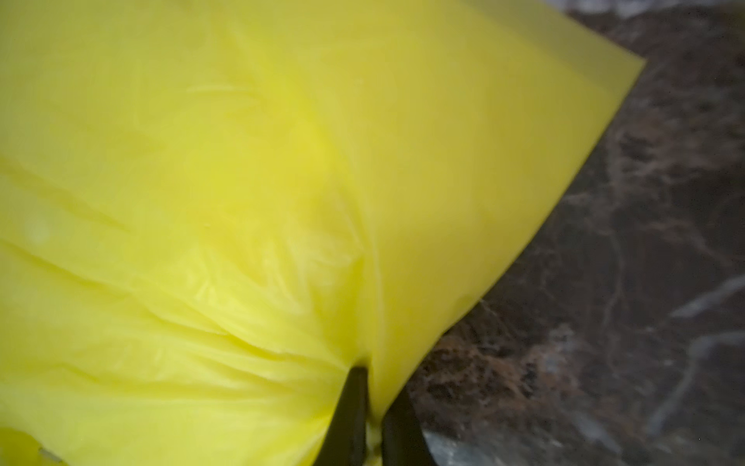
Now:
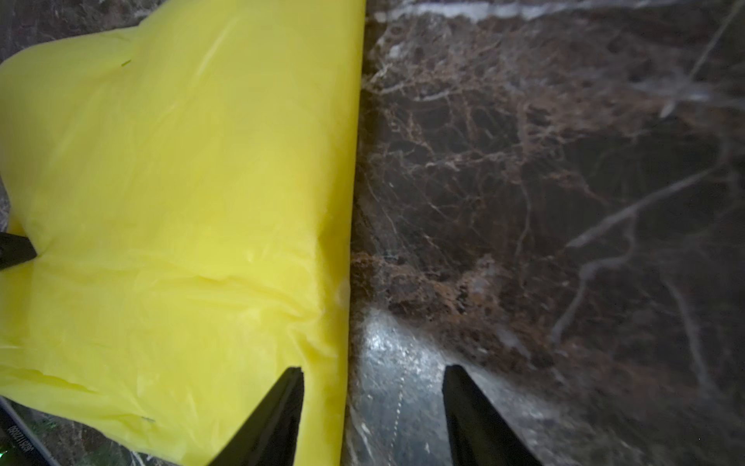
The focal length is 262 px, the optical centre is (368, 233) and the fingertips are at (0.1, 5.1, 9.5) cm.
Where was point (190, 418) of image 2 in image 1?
out of view
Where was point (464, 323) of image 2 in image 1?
[531, 410]
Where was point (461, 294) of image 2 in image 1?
[527, 373]
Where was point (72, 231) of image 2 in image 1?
out of view
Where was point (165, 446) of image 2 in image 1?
out of view
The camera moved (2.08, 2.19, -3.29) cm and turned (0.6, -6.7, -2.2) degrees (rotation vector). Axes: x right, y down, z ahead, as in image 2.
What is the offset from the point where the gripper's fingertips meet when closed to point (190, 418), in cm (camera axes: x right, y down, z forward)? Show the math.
Match in image 1: out of view, so can't triangulate
Depth by eye ~ 16.1 cm
Right of the camera ~ -11.0 cm
Down from the camera ~ 10.6 cm
Offset = (right, down, depth) - fingertips = (-11.0, 10.6, 16.1) - (0.1, 5.1, 9.5) = (-11.1, 5.5, 6.6) cm
Between the fingers? no
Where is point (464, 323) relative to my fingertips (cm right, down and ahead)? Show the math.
Match in image 1: (531, 410)
Lens distortion: small
Without the rotation = (531, 410) rotated by (-0.6, 6.7, 2.2) degrees = (571, 437)
Shift in y = 437 - 323 = 114 px
Pixels from centre = 437 - 233 = 204 px
Depth = (focal length * move down - pixels from centre * move ahead) / shift = (262 * 2.19 - 204 * (-3.29)) / 114 = (573.78 - (-671.16)) / 114 = 1244.94 / 114 = 10.9 cm
Right of the camera ~ 4.0 cm
Down from the camera ~ 3.5 cm
Offset = (right, down, depth) - fingertips = (4.0, 3.5, 10.9) - (0.1, 5.1, 9.5) = (3.9, -1.6, 1.4) cm
Between the fingers? no
